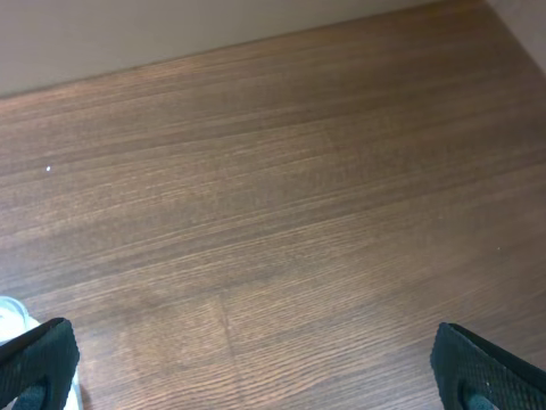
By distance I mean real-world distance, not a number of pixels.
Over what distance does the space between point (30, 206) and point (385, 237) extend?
0.36 m

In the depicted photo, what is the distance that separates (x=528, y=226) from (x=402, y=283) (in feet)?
0.54

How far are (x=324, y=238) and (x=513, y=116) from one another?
0.979 feet

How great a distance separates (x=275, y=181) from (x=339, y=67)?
18.4 centimetres

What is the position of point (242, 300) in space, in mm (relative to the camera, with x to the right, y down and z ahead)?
(-29, 89, 344)

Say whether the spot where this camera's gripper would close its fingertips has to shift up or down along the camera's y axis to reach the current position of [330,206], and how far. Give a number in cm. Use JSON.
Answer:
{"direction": "up", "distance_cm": 3.3}

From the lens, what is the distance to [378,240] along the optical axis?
1.257 ft

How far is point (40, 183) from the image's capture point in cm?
36.4

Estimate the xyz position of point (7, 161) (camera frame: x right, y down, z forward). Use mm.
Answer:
(-279, -46, 370)

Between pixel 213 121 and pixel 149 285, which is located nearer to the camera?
pixel 149 285

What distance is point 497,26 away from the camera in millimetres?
530

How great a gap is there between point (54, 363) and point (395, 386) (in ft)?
1.05

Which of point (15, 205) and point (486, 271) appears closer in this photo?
point (15, 205)

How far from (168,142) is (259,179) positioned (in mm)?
108

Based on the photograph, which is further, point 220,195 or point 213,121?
point 213,121

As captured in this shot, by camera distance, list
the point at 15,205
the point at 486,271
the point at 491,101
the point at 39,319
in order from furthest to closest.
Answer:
1. the point at 491,101
2. the point at 486,271
3. the point at 15,205
4. the point at 39,319

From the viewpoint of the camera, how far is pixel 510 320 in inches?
14.43

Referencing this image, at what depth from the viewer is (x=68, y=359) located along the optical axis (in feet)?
0.29

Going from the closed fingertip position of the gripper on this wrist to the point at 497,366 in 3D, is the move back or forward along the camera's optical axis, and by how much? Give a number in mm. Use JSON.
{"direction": "back", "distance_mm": 21}

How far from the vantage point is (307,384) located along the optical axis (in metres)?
0.32

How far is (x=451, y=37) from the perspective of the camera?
512 millimetres

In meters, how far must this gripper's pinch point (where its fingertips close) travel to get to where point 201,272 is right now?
0.26

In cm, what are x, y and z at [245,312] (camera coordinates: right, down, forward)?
(-2.6, 9.9, 34.0)

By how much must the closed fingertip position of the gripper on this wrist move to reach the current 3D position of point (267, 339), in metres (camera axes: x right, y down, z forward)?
(0.000, 0.087, 0.238)

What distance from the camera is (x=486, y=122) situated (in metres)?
0.46

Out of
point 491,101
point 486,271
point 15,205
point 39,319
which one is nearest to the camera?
point 39,319

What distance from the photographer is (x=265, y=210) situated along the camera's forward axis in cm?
38.2
